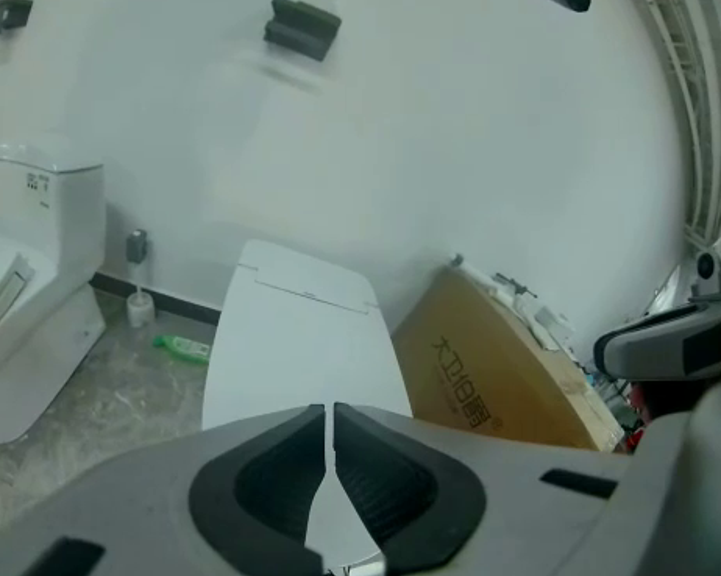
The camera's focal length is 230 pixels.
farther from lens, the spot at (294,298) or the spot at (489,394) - the spot at (489,394)
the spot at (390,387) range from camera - 46.8 cm
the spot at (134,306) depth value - 63.6 cm
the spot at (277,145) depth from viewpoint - 58.0 cm
